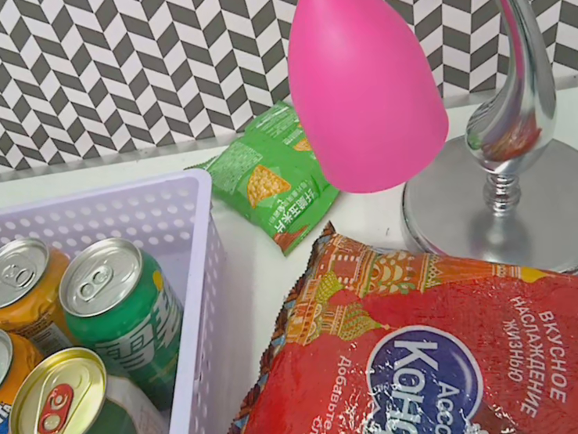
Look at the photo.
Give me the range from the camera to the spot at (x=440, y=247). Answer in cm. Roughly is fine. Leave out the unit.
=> 40
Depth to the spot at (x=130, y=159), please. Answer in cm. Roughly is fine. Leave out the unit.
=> 59
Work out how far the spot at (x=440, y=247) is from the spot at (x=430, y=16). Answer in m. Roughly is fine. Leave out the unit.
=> 0.20
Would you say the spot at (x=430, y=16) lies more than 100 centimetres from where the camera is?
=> no
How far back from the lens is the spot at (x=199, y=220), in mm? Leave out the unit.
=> 372
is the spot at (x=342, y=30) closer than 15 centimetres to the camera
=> no
